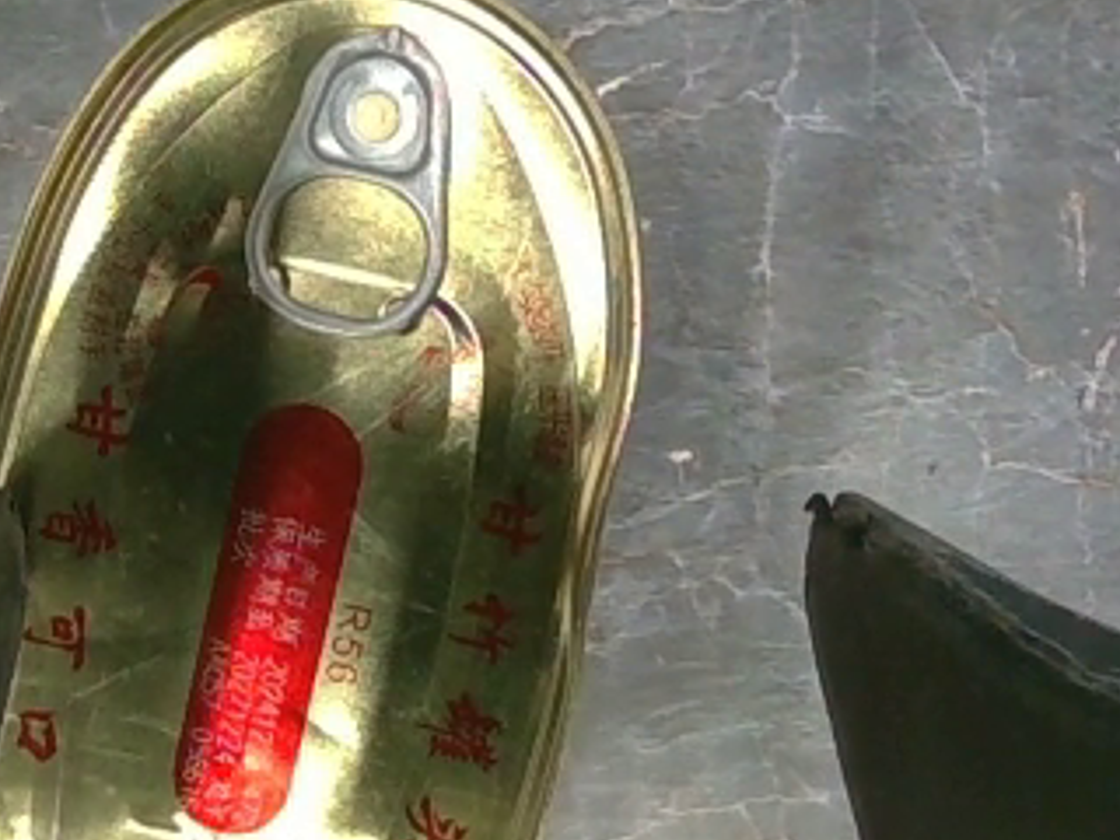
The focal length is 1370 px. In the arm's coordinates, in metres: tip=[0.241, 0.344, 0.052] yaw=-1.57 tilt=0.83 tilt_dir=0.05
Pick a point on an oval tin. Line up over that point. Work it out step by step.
Oval tin: pixel (313, 533)
Where the gripper would land: (411, 540)
Offset right in the picture ≈ -0.011 m
Offset up in the picture ≈ 0.001 m
Picture right, in the arm's axes = (cos(yaw), sin(yaw)) = (cos(-1.57), sin(-1.57)) = (0.001, -1.000)
Picture up, in the arm's axes = (-sin(yaw), cos(yaw)) = (1.000, 0.001)
Move = offset right * picture right + offset up * picture up = -0.011 * (0.001, -1.000) + 0.001 * (1.000, 0.001) = (0.001, 0.011) m
Target = tip + move = (0.241, 0.344) + (0.001, 0.011) = (0.242, 0.355) m
Distance to move = sqrt(0.001^2 + 0.011^2) = 0.011 m
Lined up already (within 0.02 m)? 0.011 < 0.02, so yes
